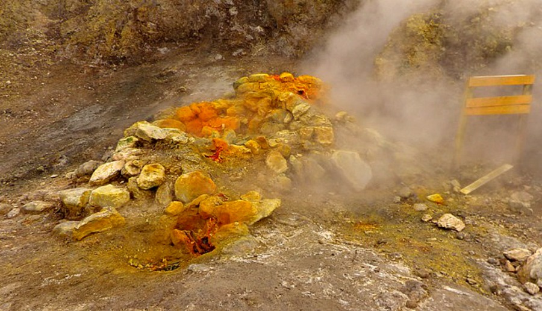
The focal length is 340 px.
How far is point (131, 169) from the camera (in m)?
4.895
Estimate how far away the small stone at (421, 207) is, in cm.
475.4
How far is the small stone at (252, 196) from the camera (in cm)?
450.0
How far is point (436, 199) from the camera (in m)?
4.949
